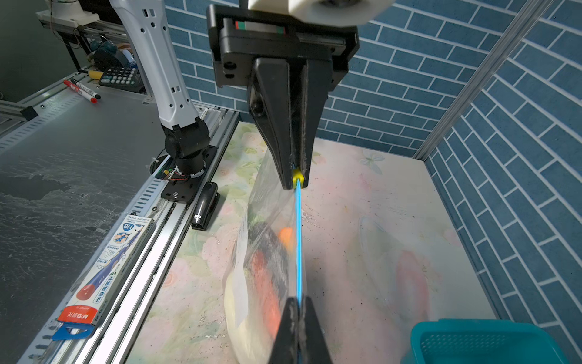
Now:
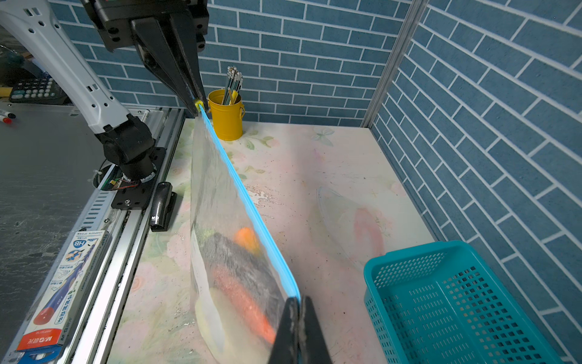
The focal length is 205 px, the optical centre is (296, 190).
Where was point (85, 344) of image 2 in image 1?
[114, 330]
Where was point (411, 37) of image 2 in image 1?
[495, 72]
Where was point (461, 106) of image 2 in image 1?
[555, 160]
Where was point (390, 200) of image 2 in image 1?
[442, 249]
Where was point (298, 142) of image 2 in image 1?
[345, 163]
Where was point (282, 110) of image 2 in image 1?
[333, 127]
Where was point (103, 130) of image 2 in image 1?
[171, 128]
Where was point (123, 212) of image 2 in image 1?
[169, 203]
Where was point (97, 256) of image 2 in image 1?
[140, 243]
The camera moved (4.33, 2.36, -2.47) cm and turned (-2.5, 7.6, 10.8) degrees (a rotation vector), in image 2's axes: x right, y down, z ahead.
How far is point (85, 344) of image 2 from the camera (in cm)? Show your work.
Same point in image 1: (114, 330)
Lens distortion: small, but non-square pixels can throw off triangulation
Estimated depth: about 32.1 cm
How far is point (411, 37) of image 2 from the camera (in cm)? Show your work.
Same point in image 1: (495, 72)
Lens distortion: small, but non-square pixels can throw off triangulation
Estimated depth: about 66.1 cm
